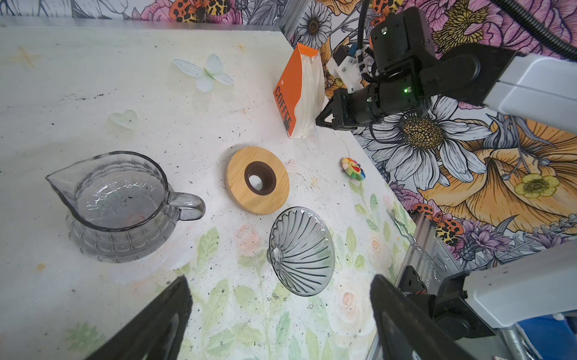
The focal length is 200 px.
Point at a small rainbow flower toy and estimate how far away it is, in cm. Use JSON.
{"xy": [353, 168], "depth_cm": 52.1}
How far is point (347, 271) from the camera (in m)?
0.408
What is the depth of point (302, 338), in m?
0.314
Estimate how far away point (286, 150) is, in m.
0.454
